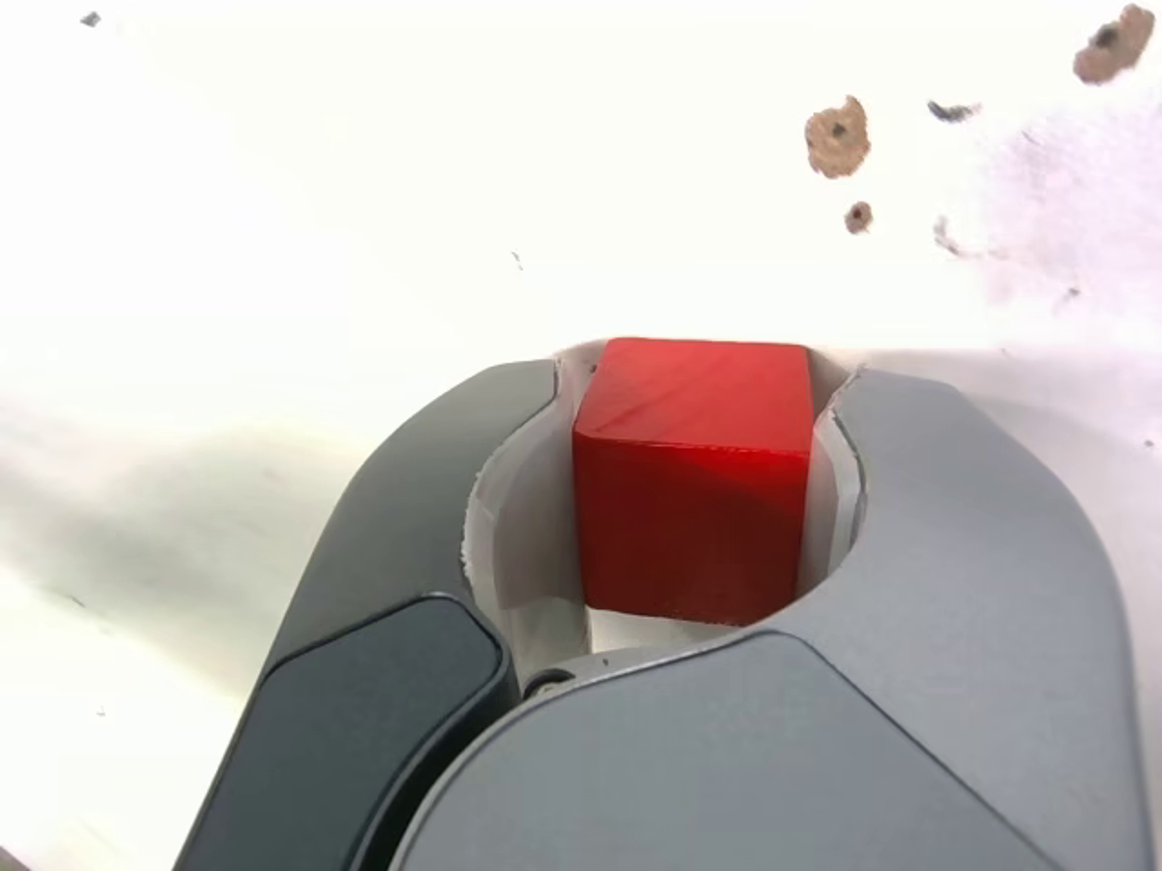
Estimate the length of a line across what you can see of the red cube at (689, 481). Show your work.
Actual span: about 5.3 cm
Edge pixels: (682, 618), (697, 342)
Apparent span = sqrt((697 - 682)^2 + (618 - 342)^2) = 276 px
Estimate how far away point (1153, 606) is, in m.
0.151
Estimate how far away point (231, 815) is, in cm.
5.8
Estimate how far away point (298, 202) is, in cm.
15.1
